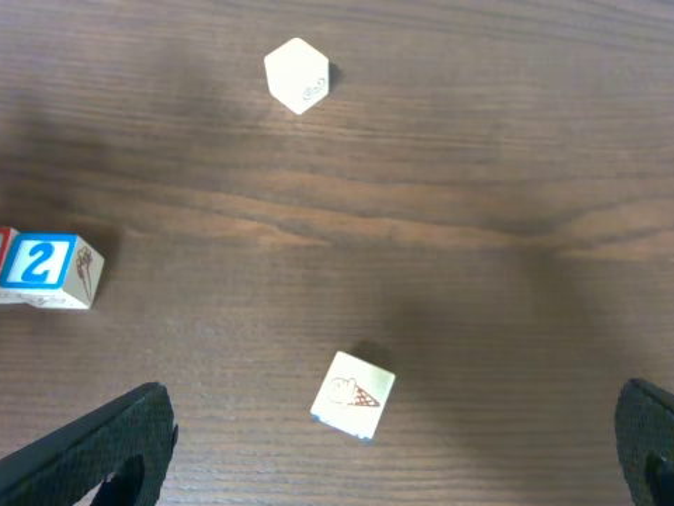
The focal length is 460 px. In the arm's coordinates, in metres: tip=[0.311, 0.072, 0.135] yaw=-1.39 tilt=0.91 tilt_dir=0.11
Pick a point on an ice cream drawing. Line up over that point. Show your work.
Ice cream drawing: pixel (346, 394)
Spot straight below the gripper: (363, 458)
Error right in the picture ≈ -0.010 m
Error up in the picture ≈ 0.025 m
Picture right, in the arm's axes = (cos(yaw), sin(yaw)) = (cos(-1.39), sin(-1.39)) = (0.180, -0.984)
Picture up, in the arm's axes = (-sin(yaw), cos(yaw)) = (0.984, 0.180)
Move = error right * picture right + error up * picture up = -0.010 * (0.180, -0.984) + 0.025 * (0.984, 0.180) = (0.023, 0.014) m
Goal = tip + move = (0.311, 0.072) + (0.023, 0.014) = (0.334, 0.086) m
Length of the move = sqrt(0.023^2 + 0.014^2) = 0.027 m
Lined up already (within 0.02 m)? 0.027 >= 0.02, so no
